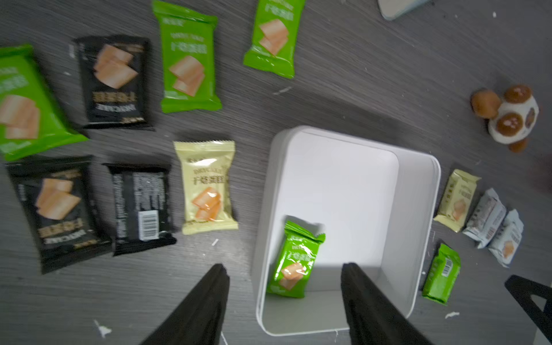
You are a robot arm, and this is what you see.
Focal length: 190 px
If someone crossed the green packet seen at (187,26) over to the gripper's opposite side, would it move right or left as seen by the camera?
right
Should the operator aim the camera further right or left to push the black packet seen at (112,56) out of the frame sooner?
right
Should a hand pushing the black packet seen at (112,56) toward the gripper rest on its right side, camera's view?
no
